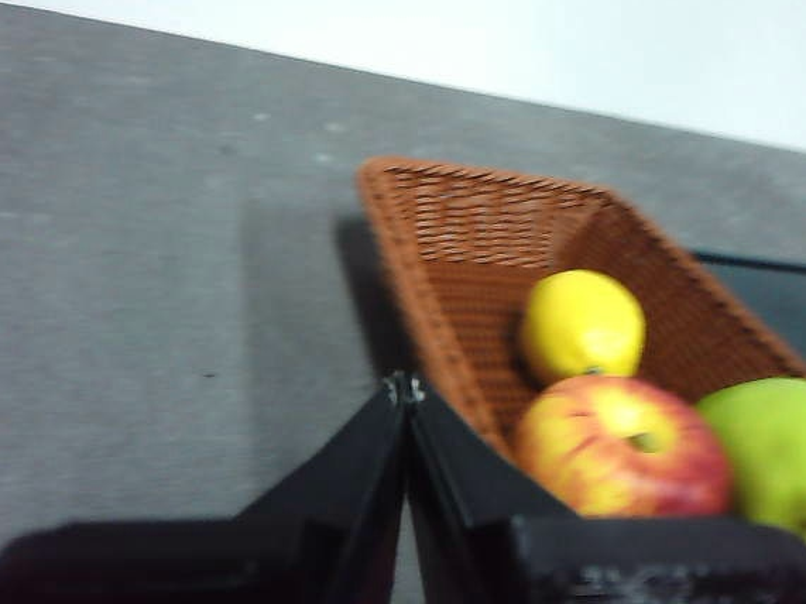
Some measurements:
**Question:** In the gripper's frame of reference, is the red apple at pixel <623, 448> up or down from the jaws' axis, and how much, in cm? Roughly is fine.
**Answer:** down by 6

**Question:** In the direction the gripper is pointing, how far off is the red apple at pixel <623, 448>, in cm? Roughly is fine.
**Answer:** 6

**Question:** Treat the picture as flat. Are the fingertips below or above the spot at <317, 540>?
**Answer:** Above

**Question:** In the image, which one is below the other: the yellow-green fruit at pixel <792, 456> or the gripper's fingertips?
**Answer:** The yellow-green fruit at pixel <792, 456>

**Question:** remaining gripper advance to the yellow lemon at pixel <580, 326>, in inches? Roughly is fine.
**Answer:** 6

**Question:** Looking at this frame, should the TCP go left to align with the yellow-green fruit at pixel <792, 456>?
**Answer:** No

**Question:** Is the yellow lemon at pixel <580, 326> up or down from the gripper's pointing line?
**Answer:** down

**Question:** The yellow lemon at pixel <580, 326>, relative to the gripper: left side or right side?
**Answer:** right

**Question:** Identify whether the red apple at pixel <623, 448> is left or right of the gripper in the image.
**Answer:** right

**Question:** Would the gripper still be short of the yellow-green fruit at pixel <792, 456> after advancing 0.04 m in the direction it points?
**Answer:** Yes

